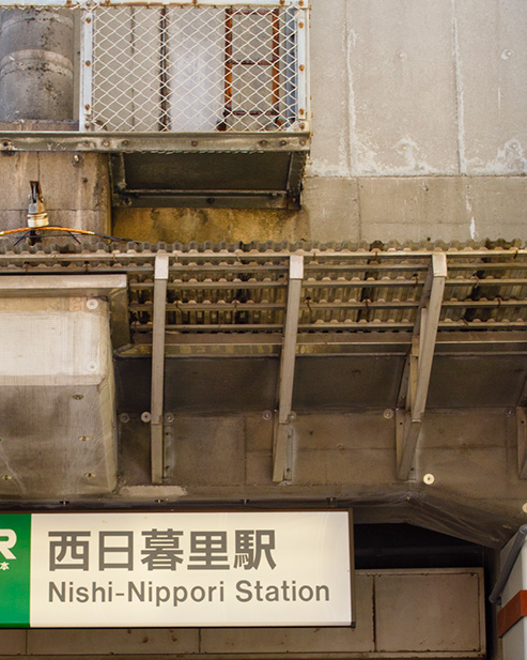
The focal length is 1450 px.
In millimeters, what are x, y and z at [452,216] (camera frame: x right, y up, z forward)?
(1155, 685, 9104)

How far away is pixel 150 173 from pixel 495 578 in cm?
353

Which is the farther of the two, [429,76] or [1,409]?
[429,76]

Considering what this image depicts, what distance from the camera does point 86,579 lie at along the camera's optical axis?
8266 mm

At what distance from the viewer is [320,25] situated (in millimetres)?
9515

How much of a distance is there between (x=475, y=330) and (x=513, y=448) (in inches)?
36.4

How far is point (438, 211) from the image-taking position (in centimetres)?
912

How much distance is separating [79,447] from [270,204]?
2.06 metres

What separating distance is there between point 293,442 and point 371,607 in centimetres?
194

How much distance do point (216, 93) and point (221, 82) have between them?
0.08m

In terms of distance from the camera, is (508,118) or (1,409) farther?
(508,118)

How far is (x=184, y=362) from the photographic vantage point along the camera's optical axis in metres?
8.30

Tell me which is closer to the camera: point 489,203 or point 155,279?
point 155,279

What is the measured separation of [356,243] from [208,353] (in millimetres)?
1103

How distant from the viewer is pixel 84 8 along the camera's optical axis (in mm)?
8347

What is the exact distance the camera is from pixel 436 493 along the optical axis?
853cm

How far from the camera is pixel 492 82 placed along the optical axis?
9.39 meters

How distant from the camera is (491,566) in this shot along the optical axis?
9875mm

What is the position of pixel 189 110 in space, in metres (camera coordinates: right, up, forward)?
(-0.46, 1.34, 9.14)

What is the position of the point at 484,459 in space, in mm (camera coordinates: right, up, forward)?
(1304, -766, 8617)

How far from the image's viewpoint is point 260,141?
26.8 feet
